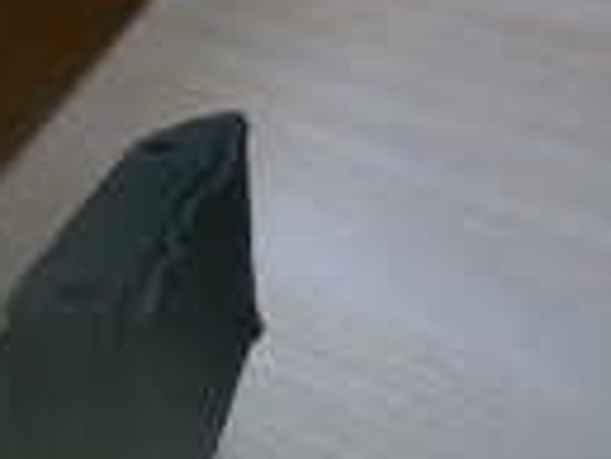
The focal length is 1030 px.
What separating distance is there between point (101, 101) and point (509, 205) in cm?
7.7

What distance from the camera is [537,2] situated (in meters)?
0.18

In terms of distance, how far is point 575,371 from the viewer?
0.15m

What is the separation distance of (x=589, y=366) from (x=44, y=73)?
0.10m

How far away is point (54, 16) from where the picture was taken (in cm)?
18.0

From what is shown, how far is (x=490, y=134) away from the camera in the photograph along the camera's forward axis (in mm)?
167

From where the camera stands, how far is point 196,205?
0.08 metres

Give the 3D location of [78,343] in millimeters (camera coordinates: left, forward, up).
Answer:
(14, 70, -7)

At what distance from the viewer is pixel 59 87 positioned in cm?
18.9

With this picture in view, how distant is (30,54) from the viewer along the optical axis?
0.18 meters

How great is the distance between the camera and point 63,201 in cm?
18.1

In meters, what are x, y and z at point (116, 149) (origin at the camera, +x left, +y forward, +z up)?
(0.032, 0.183, 0.014)

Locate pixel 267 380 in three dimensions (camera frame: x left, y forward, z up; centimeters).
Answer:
(0.5, 15.7, -2.2)

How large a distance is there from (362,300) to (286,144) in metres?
0.03

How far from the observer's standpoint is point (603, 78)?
166 millimetres

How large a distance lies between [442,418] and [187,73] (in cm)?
7.9
